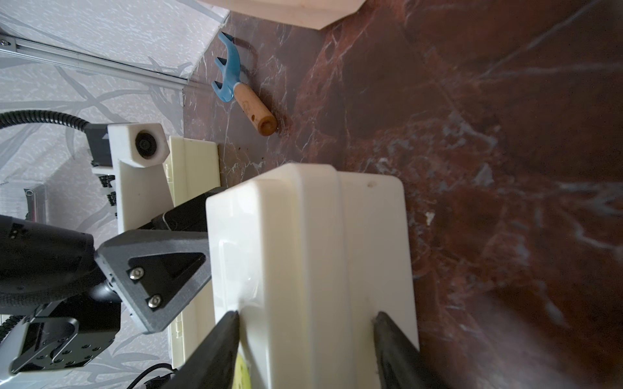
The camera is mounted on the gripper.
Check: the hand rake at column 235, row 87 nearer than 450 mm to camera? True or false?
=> True.
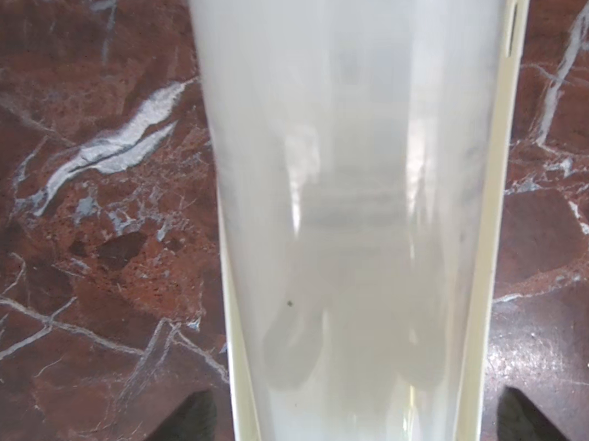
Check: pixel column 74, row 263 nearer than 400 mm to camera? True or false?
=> True.
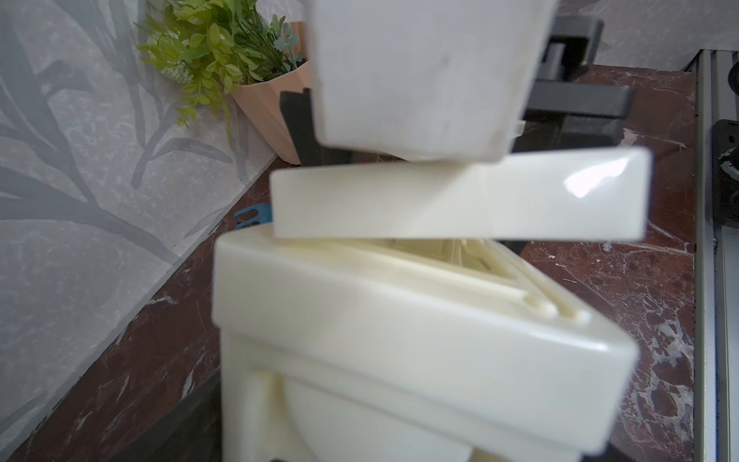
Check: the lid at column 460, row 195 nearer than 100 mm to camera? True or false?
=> True.
